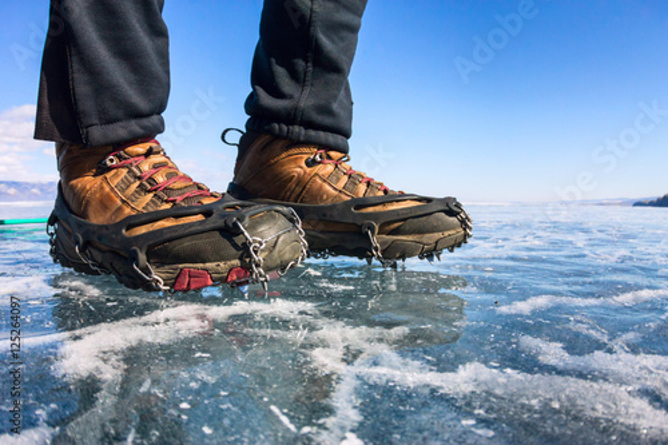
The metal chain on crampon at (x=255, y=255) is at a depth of 22 in.
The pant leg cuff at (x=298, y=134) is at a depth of 30 in.
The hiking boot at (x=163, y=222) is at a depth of 23 in.
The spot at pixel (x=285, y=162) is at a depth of 30 in.
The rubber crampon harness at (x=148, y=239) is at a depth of 22 in.
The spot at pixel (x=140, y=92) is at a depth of 25 in.
